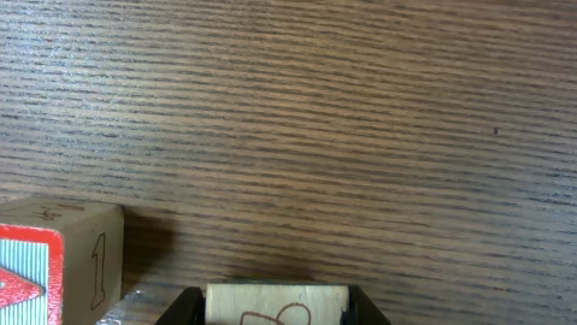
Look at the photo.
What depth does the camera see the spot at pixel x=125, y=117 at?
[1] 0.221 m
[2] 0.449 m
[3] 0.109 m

3

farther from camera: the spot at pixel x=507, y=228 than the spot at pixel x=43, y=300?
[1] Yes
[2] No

1

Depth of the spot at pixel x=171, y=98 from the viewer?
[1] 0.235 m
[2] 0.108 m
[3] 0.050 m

2

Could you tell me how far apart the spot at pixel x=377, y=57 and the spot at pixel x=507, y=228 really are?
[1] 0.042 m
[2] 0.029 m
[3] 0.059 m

3

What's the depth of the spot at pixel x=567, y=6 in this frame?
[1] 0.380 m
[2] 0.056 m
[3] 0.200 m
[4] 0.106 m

4

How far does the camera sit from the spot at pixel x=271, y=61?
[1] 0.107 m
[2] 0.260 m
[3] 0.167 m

1

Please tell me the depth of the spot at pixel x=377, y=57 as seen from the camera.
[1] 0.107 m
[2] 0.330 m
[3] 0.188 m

1

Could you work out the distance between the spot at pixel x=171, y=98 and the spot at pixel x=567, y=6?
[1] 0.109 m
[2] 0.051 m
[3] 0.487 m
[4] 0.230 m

1

